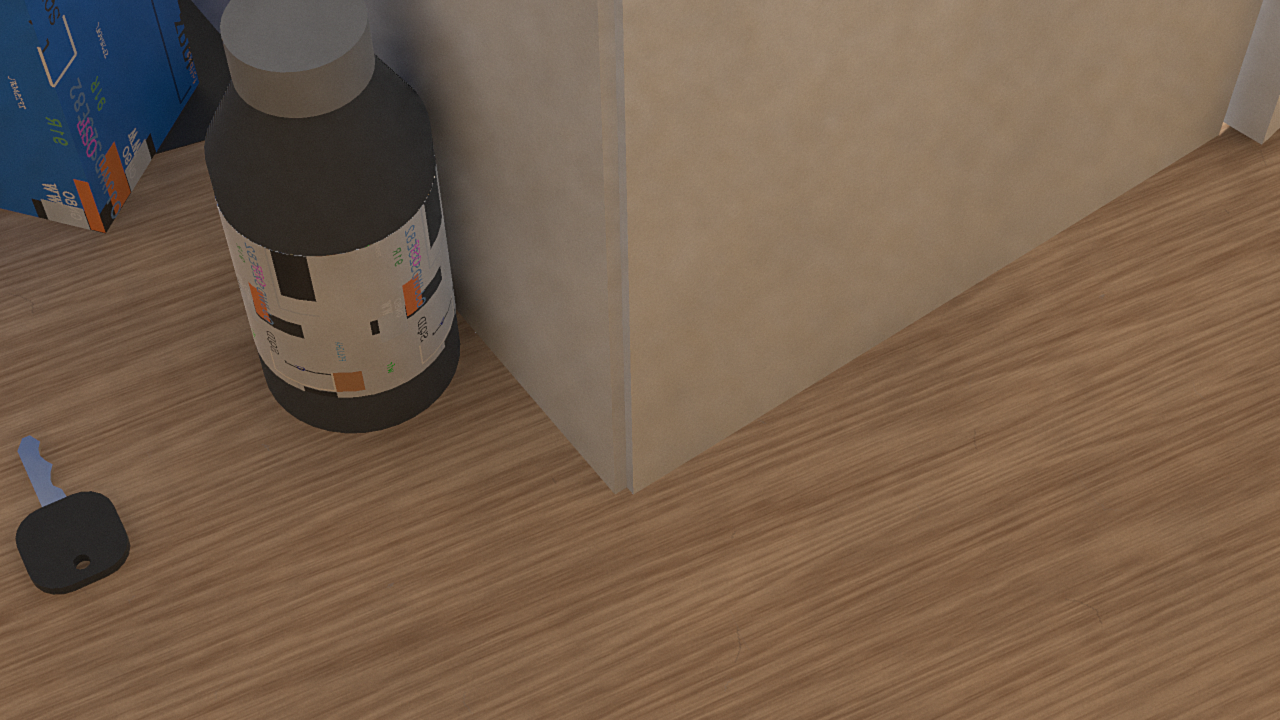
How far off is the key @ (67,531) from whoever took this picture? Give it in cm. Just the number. 45.3
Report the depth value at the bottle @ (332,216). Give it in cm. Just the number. 41.0
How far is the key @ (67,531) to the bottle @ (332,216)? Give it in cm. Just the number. 10.7
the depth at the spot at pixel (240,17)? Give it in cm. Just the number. 39.8
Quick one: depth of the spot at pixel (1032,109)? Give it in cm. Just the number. 45.4
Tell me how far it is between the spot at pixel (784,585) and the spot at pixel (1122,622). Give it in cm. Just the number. 7.6
